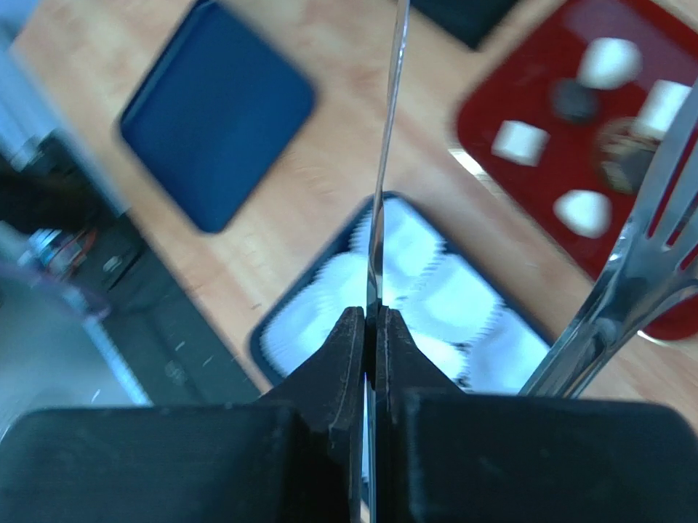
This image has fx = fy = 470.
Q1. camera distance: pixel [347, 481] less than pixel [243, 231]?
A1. yep

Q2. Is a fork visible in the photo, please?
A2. Yes, on the right.

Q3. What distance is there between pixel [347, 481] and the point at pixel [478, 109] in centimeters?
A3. 35.7 cm

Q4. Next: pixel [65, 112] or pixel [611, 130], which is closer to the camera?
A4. pixel [611, 130]

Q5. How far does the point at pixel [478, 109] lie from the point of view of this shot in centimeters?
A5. 36.9 cm

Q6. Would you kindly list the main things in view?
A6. Gripper, metal utensils, trays, white paper-like items, small light and dark pieces, wooden surface

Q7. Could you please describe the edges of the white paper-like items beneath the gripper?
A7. Ruffled or pleated

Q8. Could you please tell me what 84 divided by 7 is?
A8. 84 divided by 7 is 12.

